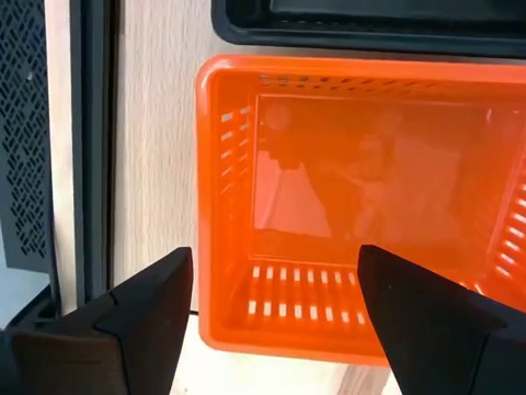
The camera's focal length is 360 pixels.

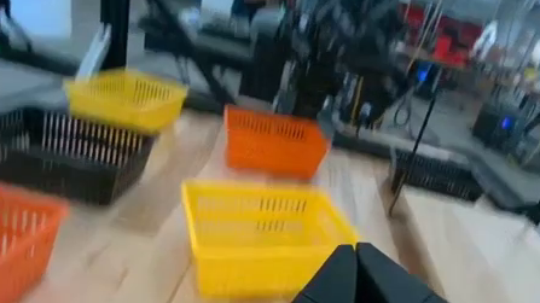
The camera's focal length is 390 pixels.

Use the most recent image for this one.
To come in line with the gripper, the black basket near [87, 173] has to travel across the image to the right.
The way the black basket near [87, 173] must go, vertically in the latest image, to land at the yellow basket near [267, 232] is down.
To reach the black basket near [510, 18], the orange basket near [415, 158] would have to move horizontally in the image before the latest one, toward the right.
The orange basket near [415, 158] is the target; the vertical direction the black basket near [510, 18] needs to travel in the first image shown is down.
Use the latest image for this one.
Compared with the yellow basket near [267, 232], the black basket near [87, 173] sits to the left in the photo.
